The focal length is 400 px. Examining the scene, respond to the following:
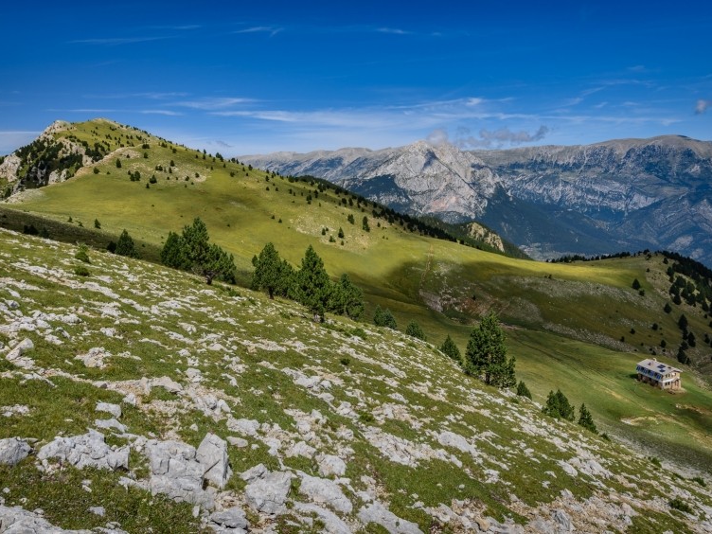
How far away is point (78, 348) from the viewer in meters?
19.1

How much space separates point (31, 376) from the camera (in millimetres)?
15452

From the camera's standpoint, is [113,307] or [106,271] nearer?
[113,307]

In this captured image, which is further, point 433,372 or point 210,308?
point 433,372

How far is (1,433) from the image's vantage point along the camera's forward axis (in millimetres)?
12241

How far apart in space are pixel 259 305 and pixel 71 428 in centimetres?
3198

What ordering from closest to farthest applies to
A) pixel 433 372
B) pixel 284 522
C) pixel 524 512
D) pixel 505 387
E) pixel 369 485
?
pixel 284 522, pixel 369 485, pixel 524 512, pixel 433 372, pixel 505 387

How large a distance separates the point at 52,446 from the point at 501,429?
99.4 ft

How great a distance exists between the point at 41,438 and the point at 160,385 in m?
6.10

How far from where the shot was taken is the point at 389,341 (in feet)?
172

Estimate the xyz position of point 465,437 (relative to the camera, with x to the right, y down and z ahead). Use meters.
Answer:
(7.39, 11.60, 27.32)

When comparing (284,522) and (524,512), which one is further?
(524,512)

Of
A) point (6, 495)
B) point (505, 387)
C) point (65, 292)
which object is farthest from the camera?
point (505, 387)

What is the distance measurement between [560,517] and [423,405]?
425 inches

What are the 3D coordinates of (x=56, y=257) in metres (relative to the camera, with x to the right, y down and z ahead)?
(-24.64, -0.78, 32.67)

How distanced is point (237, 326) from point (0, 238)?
21.9 m

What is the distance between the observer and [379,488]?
1840 cm

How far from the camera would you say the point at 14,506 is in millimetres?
10456

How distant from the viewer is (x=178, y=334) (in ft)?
85.4

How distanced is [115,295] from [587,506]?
3424cm

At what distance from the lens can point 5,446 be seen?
1165 cm

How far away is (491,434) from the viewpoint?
100 feet

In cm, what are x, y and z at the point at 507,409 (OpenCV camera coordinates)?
(1477, 1400, 3958)
